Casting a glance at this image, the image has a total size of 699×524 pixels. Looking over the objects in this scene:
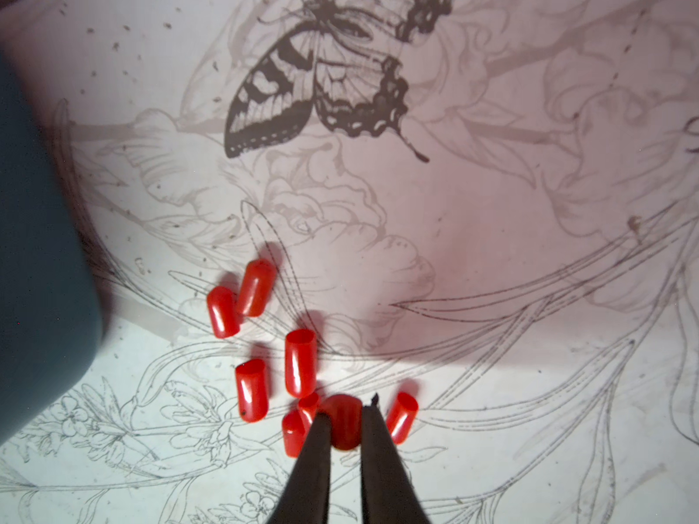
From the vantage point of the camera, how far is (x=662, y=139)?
8.3 centimetres

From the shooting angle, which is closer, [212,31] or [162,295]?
[212,31]

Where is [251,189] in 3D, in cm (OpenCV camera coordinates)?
(-3.4, -2.3, 10.1)

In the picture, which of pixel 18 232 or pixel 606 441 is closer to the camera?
pixel 18 232

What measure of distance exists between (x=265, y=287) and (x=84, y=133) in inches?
3.24

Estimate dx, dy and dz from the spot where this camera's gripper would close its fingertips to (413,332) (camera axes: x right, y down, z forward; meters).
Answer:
(0.024, -0.025, 0.012)

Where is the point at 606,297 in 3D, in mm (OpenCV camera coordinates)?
(84, 11, 97)

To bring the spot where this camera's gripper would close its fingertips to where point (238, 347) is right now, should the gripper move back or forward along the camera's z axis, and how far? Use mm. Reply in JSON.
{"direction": "forward", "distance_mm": 24}

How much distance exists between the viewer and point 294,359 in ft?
0.346

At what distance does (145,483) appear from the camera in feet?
0.490

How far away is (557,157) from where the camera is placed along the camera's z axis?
88 millimetres

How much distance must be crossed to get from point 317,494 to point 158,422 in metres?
0.112

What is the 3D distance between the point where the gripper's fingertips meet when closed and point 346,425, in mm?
8

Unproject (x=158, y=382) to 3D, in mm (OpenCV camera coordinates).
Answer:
(-84, 49, 130)

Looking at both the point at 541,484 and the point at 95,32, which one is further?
the point at 541,484

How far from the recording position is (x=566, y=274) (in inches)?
3.80

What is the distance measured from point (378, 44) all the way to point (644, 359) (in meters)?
0.129

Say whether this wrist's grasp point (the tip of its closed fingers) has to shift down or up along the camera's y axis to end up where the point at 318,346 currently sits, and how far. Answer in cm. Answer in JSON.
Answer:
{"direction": "up", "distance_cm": 1.9}

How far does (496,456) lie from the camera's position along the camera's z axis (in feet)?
0.391

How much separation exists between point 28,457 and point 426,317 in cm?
21.7

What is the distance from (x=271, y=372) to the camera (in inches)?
4.77

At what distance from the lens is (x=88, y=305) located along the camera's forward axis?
11.1 cm

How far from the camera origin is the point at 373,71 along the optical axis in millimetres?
87

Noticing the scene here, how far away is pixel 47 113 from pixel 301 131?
3.65 inches

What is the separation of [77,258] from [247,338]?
6.8 centimetres
